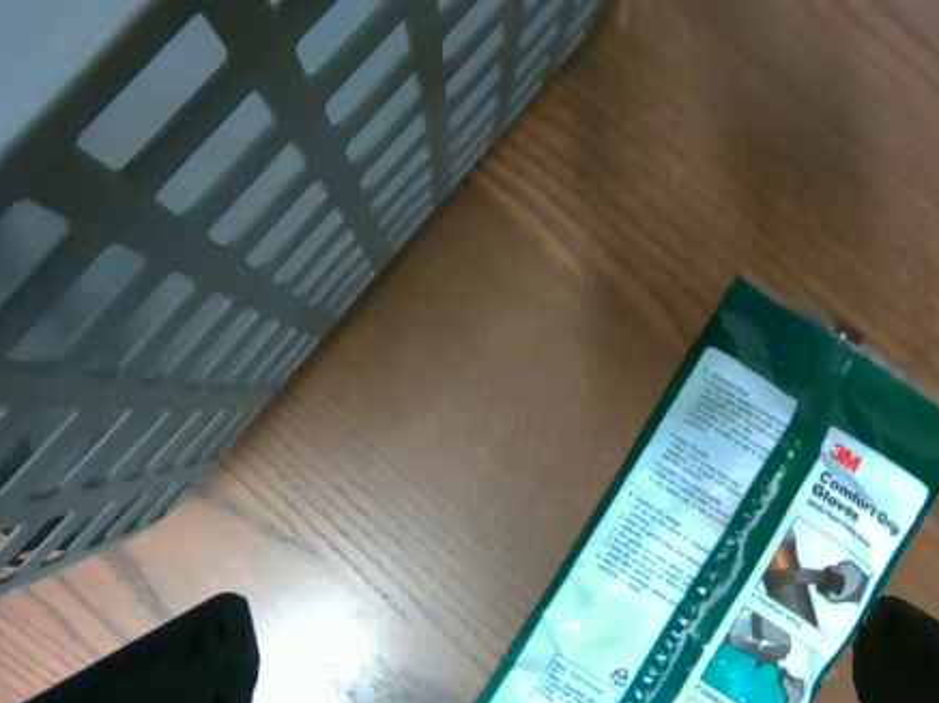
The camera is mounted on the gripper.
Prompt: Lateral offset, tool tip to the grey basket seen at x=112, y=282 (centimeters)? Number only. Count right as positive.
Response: -7.9

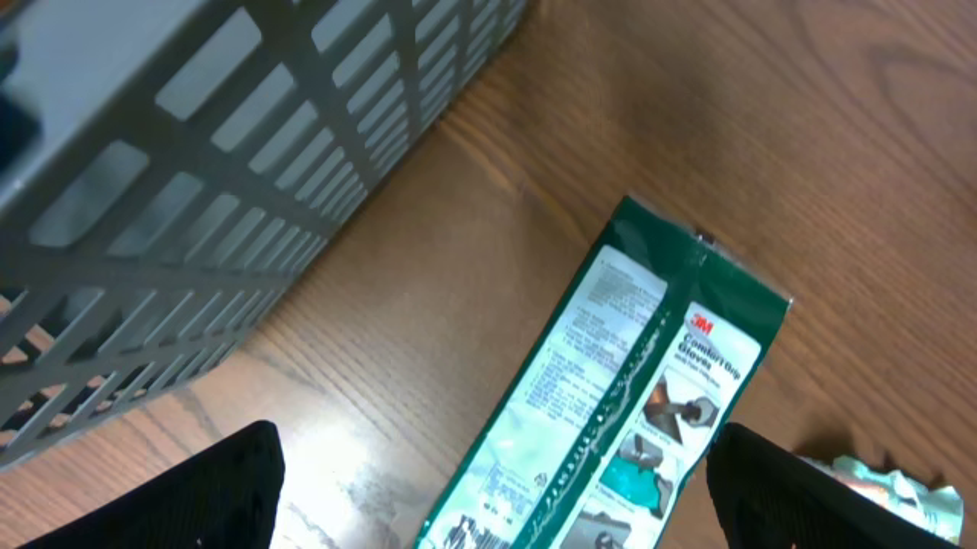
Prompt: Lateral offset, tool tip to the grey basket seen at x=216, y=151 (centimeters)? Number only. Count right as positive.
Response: -6.9

